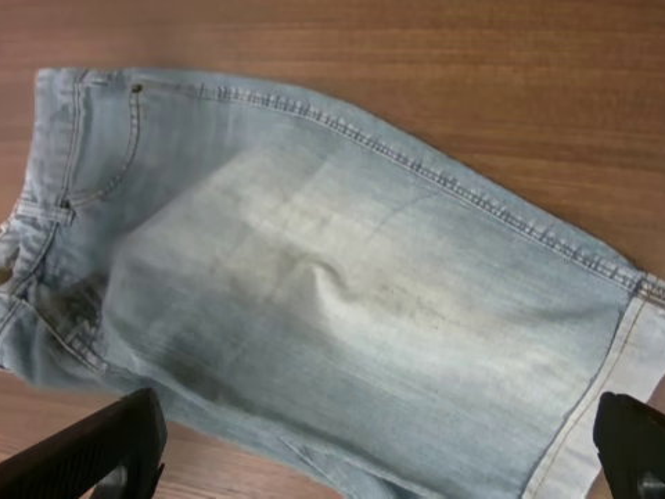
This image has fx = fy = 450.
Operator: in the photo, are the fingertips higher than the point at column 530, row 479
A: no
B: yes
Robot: B
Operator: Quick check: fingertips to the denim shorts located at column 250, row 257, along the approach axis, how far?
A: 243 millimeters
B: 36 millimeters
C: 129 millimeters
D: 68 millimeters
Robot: A
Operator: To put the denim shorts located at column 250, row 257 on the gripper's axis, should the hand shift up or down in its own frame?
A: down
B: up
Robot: A
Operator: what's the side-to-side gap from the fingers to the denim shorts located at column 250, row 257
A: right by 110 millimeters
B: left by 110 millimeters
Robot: B
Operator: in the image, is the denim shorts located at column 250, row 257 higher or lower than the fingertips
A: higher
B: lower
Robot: A
